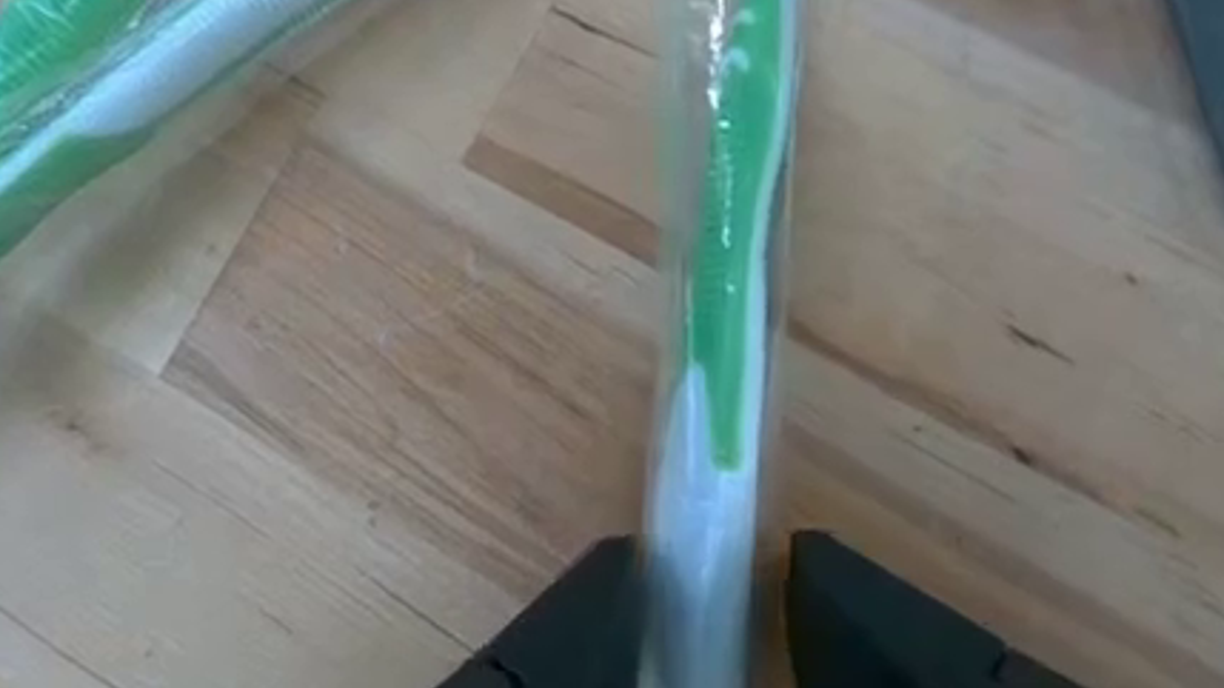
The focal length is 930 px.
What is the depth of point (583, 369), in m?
0.110
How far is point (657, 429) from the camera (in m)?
0.107
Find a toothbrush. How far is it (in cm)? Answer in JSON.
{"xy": [706, 481], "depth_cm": 9.8}
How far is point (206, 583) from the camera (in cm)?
11.2
